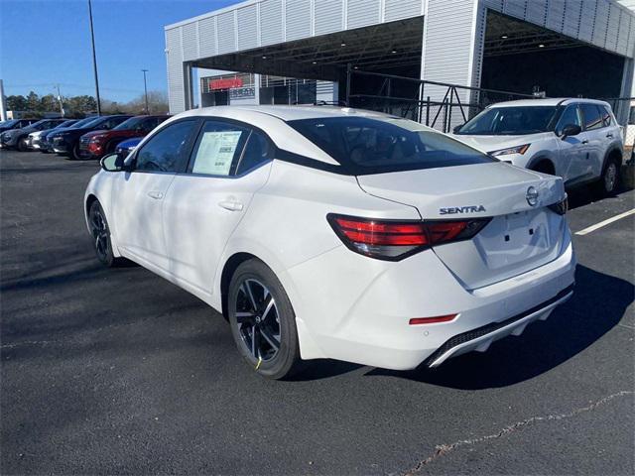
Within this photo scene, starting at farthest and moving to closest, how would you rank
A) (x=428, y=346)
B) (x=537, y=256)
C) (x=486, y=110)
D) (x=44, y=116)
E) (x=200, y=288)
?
(x=44, y=116), (x=486, y=110), (x=200, y=288), (x=537, y=256), (x=428, y=346)

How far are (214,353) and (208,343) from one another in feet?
0.54

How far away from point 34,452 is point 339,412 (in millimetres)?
1523

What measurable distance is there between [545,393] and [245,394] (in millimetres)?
1737

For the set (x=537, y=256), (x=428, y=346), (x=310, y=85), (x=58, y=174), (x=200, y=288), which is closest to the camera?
(x=428, y=346)

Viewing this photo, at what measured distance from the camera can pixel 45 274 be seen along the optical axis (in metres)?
4.95

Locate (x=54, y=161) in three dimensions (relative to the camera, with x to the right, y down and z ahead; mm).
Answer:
(-9805, -2862, 18062)

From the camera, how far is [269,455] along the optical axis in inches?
91.3

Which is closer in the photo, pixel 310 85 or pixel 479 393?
pixel 479 393

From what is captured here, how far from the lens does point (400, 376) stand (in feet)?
9.86

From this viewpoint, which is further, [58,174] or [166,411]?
[58,174]

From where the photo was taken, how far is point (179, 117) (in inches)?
155

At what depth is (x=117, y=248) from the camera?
183 inches

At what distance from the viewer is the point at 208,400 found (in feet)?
9.05

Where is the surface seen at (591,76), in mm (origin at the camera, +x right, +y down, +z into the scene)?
(16147, -9490, 28562)

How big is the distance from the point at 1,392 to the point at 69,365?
1.32ft

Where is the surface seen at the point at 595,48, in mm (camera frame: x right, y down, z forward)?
(13836, -9446, 24125)

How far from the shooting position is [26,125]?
27.6 meters

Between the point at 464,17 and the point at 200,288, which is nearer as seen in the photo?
the point at 200,288

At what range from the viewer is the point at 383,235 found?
2242 mm

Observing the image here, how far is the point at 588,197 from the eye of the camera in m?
9.11

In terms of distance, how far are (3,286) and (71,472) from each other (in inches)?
121

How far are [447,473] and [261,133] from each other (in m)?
2.16
